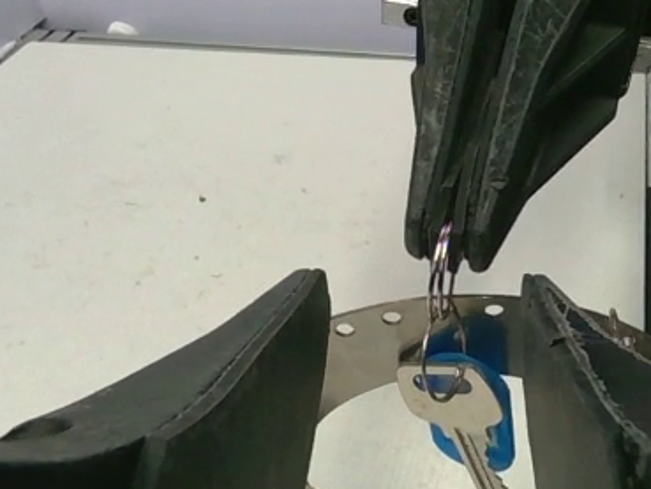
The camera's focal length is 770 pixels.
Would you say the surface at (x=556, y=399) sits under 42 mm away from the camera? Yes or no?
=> no
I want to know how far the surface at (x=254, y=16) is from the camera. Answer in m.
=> about 0.907 m
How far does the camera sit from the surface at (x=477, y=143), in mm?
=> about 162 mm
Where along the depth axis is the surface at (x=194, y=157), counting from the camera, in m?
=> about 0.713 m
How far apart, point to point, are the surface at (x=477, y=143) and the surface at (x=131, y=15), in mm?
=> about 885 mm
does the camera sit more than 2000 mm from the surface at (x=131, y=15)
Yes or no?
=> no
